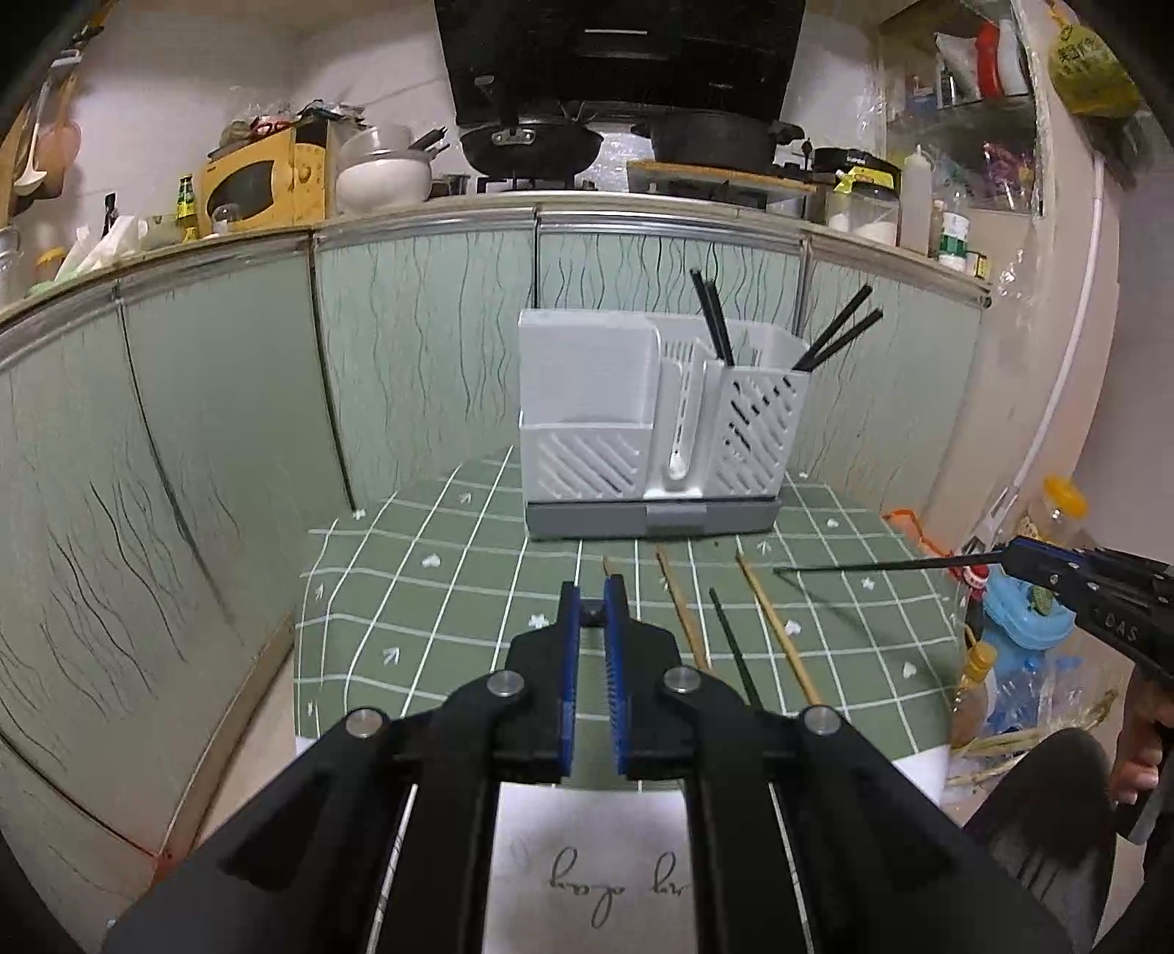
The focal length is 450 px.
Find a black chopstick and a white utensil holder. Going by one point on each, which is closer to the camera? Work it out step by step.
Black chopstick: at (866, 289), depth ≈ 26.8 cm
White utensil holder: at (633, 409), depth ≈ 34.8 cm
Comparison: 26.8 < 34.8
Closer: black chopstick
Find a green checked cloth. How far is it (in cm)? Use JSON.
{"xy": [422, 588], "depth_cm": 33.3}
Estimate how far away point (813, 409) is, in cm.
74.5
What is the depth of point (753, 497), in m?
0.401
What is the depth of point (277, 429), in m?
0.678
